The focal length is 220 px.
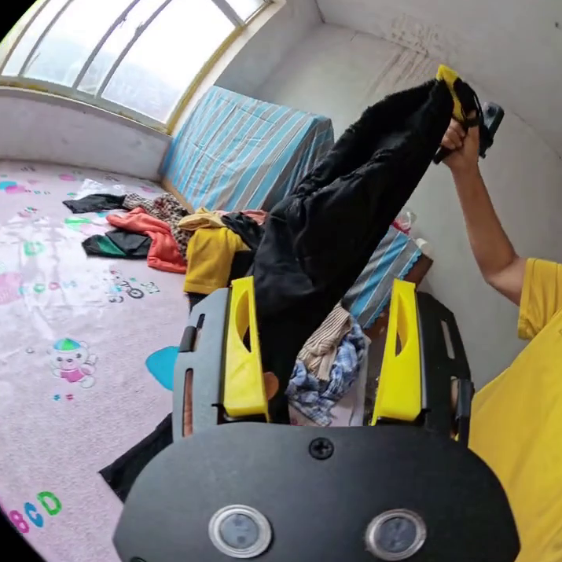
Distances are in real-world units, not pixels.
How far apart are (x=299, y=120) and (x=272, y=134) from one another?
170mm

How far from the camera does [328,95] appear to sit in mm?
1497

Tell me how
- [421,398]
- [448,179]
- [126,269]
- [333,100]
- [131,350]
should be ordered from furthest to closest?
[333,100]
[448,179]
[126,269]
[131,350]
[421,398]

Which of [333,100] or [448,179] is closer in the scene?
[448,179]

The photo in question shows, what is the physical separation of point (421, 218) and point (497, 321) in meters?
0.916

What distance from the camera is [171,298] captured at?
66.1cm

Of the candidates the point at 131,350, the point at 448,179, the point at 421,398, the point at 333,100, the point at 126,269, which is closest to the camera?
the point at 421,398

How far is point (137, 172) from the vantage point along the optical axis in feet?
4.647

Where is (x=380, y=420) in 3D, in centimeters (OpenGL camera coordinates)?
(3.0, -4.4, -5.7)

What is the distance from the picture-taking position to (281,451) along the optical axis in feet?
0.152

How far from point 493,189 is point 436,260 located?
2.132ft

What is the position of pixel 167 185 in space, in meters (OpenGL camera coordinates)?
(-0.888, 0.721, -1.511)

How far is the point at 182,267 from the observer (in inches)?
31.86

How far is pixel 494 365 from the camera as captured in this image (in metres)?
1.038

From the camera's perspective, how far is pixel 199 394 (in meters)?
0.068

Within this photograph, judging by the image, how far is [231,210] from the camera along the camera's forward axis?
124.0 cm

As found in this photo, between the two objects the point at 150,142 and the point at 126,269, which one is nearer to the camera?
the point at 126,269

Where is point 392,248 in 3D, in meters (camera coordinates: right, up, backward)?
(0.537, 0.159, -0.972)

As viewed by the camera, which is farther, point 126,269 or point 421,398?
point 126,269

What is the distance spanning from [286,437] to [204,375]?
3.8 cm

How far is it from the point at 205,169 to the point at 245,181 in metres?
0.346

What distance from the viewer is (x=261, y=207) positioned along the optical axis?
1.178m

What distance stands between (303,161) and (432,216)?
90.2cm
